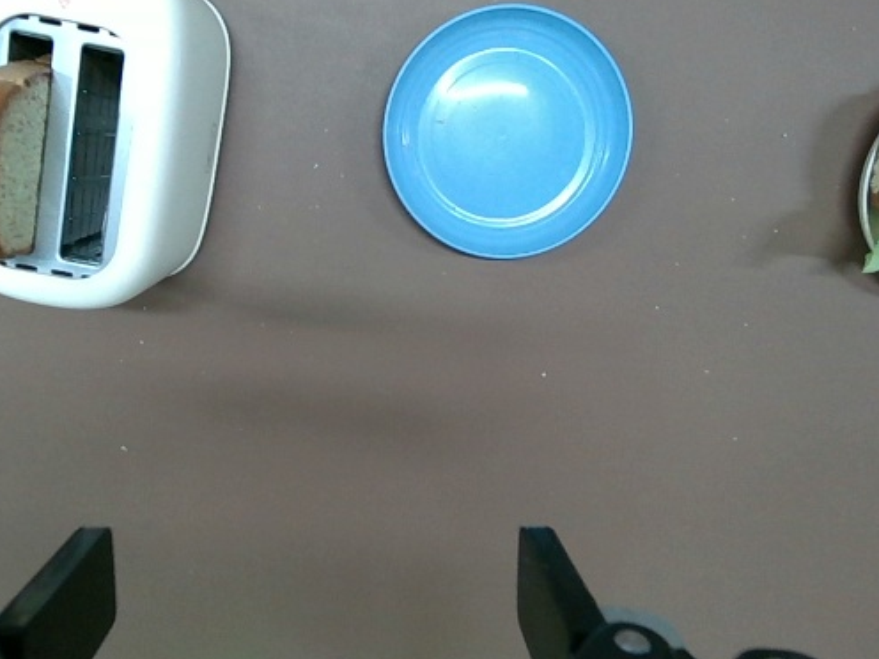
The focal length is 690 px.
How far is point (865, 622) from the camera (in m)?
0.670
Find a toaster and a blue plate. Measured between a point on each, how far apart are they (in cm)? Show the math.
Toaster: at (133, 45), depth ~ 39.4 cm
Blue plate: at (507, 119), depth ~ 55.7 cm
Difference in the image plane ~ 25.0 cm
Depth difference = 55.7 - 39.4 = 16.3 cm
Straight-line distance = sqrt(difference in the image plane**2 + depth difference**2) = sqrt(25.0**2 + 16.3**2) = 29.8 cm
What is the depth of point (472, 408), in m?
0.614
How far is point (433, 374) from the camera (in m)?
0.607
